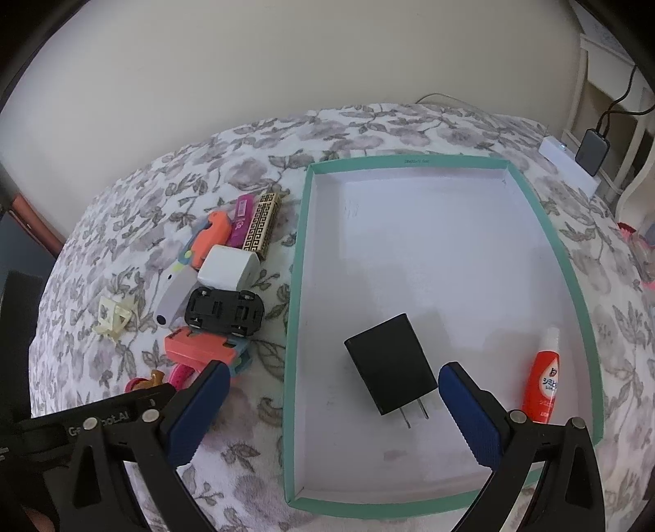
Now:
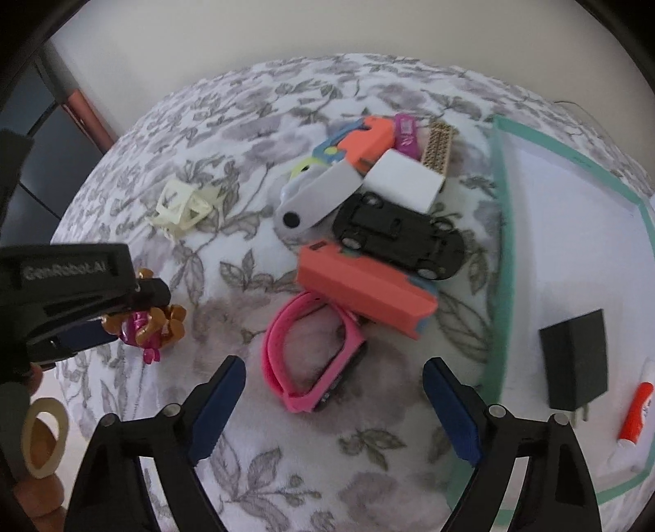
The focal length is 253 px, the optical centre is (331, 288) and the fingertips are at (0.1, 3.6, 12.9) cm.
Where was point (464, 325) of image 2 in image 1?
[282, 362]
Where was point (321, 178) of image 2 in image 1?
[167, 290]
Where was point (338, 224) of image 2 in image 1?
[186, 315]
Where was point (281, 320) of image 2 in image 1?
[172, 383]
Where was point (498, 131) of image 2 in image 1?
[313, 179]
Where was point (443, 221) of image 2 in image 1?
[248, 292]
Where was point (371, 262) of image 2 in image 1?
[206, 336]
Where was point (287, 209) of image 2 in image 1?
[157, 314]
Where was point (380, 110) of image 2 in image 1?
[230, 196]
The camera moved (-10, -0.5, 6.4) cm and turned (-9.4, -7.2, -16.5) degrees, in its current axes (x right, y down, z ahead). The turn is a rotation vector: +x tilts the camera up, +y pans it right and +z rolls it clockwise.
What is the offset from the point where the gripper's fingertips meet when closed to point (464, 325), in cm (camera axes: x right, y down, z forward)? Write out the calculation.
Match in image 1: (282, 362)
Lens distortion: too large to triangulate
Depth ≈ 13.1 cm
Right of the camera ≈ 7.7 cm
Down from the camera ≈ 2.2 cm
From the fingertips = (right, down, depth) - fingertips = (7.7, 2.2, 13.1) - (0.1, 3.6, 12.9) = (7.6, -1.4, 0.2) cm
Would closing now pinch that exact spot? no
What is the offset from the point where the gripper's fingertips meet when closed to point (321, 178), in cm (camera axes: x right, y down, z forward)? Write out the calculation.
Match in image 1: (167, 290)
Lens distortion: too large to triangulate
Depth ≈ 12.7 cm
Right of the camera ≈ -0.6 cm
Down from the camera ≈ -6.0 cm
From the fingertips = (right, down, depth) - fingertips = (-0.6, -6.0, 12.7) - (0.1, 3.6, 12.9) = (-0.7, -9.6, -0.2) cm
Would closing now pinch that exact spot? no
